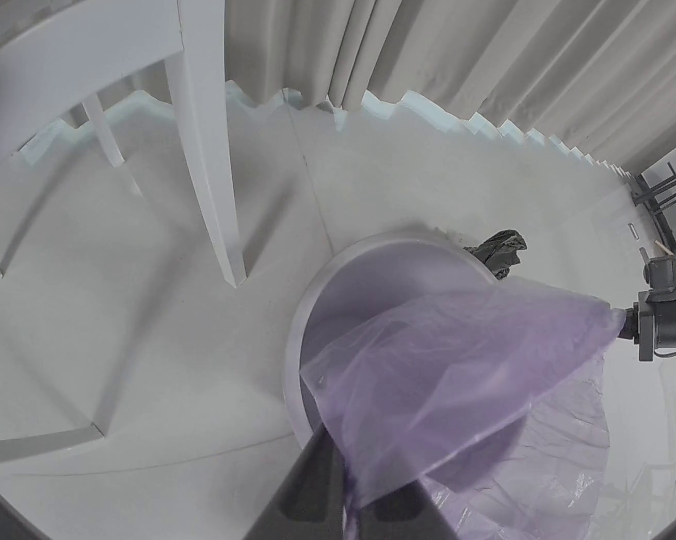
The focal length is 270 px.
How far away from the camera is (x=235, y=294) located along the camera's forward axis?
1.334 feet

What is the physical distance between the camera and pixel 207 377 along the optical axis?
348 millimetres

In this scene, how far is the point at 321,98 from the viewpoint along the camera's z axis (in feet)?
1.904

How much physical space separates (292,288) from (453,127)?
756mm

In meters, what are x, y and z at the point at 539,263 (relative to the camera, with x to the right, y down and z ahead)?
(0.563, -0.022, 0.636)

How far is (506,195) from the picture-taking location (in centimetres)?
70.8

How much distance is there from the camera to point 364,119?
26.10 inches

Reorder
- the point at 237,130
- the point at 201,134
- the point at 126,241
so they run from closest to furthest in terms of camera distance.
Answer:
1. the point at 201,134
2. the point at 126,241
3. the point at 237,130

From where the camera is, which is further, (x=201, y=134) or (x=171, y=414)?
(x=171, y=414)

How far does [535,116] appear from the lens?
800 mm

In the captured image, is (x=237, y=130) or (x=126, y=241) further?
(x=237, y=130)

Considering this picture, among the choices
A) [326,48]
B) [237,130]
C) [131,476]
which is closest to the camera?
[131,476]

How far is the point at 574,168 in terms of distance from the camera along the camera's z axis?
1.024 meters

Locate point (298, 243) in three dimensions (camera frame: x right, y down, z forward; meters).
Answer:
(-0.071, -0.047, 0.470)

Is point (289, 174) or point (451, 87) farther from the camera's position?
point (451, 87)

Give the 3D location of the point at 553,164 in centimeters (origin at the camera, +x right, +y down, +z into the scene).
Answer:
(95.0, -47.5, 93.2)

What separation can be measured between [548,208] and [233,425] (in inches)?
42.19

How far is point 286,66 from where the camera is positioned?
1.768ft

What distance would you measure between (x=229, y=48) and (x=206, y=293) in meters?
0.555

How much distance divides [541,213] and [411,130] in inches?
19.86

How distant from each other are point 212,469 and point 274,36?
0.761 meters

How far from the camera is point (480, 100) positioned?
27.01 inches

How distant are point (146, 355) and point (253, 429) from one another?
0.192 meters
